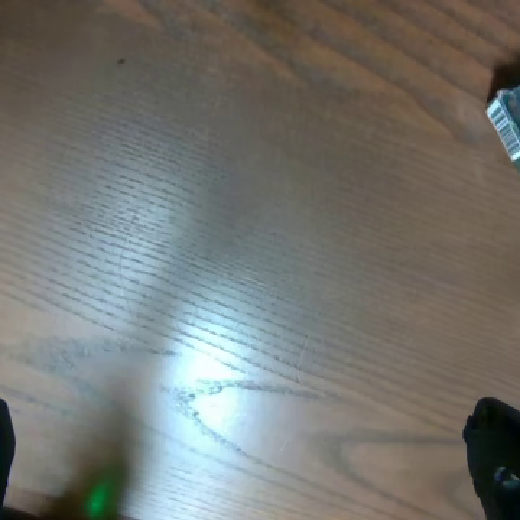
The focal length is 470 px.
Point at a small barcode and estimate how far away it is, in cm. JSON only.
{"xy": [496, 110], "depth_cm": 23.0}
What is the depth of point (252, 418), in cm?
32.5
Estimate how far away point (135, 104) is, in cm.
24.5
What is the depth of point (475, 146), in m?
0.250
